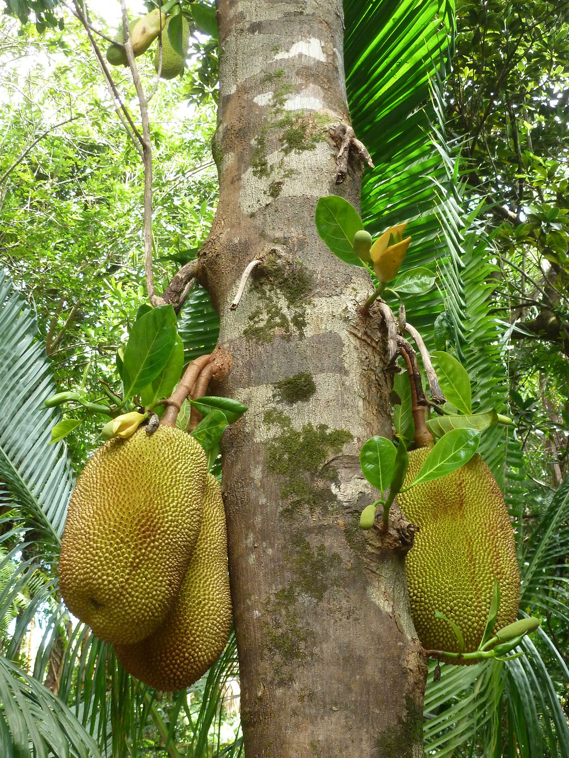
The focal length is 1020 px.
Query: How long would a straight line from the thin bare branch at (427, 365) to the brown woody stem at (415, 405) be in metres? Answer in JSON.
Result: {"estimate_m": 0.11}
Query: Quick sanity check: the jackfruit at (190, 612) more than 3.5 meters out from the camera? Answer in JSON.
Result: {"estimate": false}
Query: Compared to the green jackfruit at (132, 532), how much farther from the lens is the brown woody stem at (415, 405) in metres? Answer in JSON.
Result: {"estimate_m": 0.28}
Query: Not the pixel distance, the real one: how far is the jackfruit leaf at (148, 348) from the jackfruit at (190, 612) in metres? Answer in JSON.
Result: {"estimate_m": 0.43}
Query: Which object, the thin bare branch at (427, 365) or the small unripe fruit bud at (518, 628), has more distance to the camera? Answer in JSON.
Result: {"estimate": "thin bare branch"}
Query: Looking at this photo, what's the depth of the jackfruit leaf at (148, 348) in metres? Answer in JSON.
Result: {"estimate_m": 1.67}
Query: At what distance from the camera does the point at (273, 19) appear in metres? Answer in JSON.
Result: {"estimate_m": 1.97}
